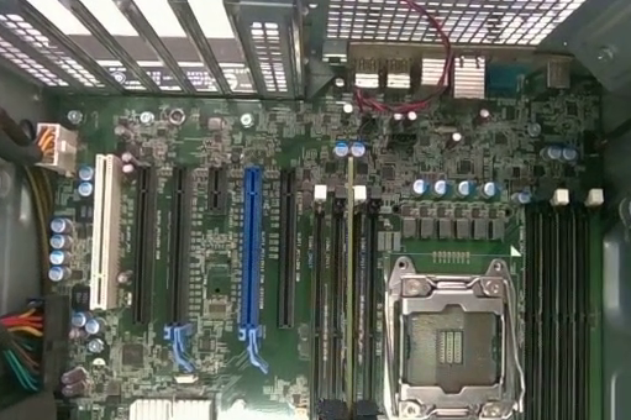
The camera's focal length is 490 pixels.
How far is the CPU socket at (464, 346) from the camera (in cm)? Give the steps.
Real span ≈ 7.6 cm
Opposite edges: (387, 346), (518, 347)
Apparent span = √((518 - 387)² + (347 - 346)²) = 131 px
Depth = focal length · real span / apparent span = 490 · 7.6 / 131 = 28.4 cm
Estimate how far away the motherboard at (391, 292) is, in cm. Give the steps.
Real span ≈ 30.5 cm
Opposite edges: (72, 305), (598, 284)
Apparent span = √((598 - 72)² + (305 - 284)²) = 526 px
Depth = focal length · real span / apparent span = 490 · 30.5 / 526 = 28.4 cm
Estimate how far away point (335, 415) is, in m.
0.13
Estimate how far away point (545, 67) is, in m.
0.27
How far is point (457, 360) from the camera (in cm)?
27.9
